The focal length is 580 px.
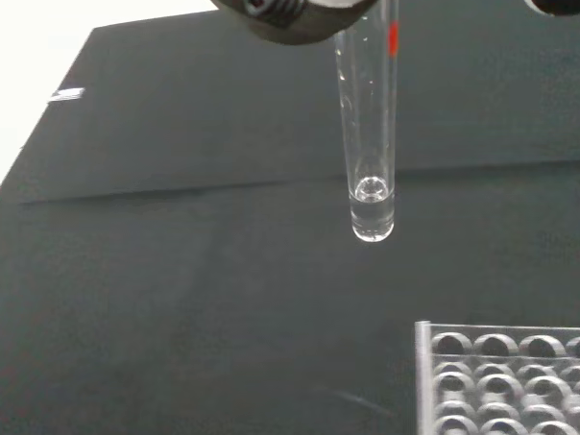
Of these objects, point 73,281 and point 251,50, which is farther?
point 251,50

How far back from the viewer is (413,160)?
53.5cm

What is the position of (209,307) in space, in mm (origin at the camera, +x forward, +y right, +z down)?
(477, -65, 73)

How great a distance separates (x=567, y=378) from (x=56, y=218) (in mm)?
477

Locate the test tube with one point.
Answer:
[369, 132]

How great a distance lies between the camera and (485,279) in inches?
17.17

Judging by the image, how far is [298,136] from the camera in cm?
59.5

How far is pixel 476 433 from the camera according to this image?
35.6 centimetres

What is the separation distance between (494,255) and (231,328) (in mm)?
210

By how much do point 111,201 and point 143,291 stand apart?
0.431ft

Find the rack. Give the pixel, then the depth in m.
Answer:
[510, 385], 0.363 m

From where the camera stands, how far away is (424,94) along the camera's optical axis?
593 millimetres

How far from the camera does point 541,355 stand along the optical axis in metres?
0.358

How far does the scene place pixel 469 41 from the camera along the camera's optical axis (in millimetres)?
634

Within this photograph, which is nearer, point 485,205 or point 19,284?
point 485,205

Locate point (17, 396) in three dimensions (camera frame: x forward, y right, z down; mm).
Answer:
(463, -212, 139)

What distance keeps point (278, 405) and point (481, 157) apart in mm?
277

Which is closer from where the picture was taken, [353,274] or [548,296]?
[548,296]

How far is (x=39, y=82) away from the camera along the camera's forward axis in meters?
0.852
